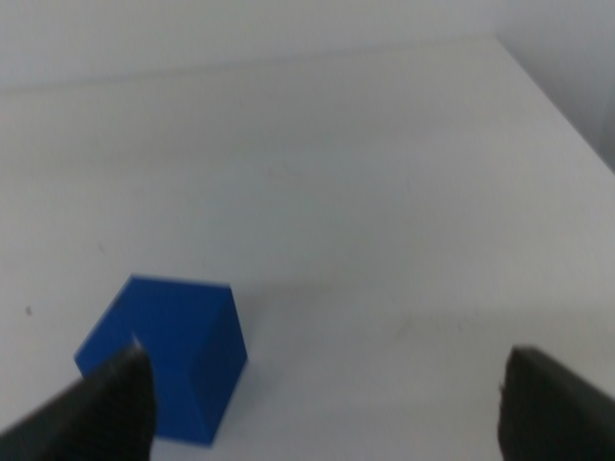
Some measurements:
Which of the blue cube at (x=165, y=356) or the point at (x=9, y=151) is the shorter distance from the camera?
Between the blue cube at (x=165, y=356) and the point at (x=9, y=151), the one more in the foreground is the blue cube at (x=165, y=356).

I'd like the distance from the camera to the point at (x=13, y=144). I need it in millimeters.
From the viewpoint of this photo, the point at (x=13, y=144) is 506 mm away.

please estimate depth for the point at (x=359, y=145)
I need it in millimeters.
In camera coordinates, the point at (x=359, y=145) has a depth of 441 mm.

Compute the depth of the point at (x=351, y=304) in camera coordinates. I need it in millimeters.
Looking through the camera, the point at (x=351, y=304) is about 307 mm away.

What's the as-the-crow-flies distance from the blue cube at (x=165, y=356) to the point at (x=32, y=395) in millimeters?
The distance of the blue cube at (x=165, y=356) from the point at (x=32, y=395) is about 100 mm.

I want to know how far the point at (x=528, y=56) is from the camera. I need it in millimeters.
From the viewpoint of this photo, the point at (x=528, y=56) is 609 mm away.

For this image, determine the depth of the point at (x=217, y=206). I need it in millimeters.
In this image, the depth of the point at (x=217, y=206) is roughly 394 mm.

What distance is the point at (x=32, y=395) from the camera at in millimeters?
Along the camera's viewing axis, the point at (x=32, y=395) is 278 mm out.

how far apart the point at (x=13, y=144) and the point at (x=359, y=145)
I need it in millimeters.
The straight-line distance between the point at (x=13, y=144) and the point at (x=359, y=145) is 306 mm.

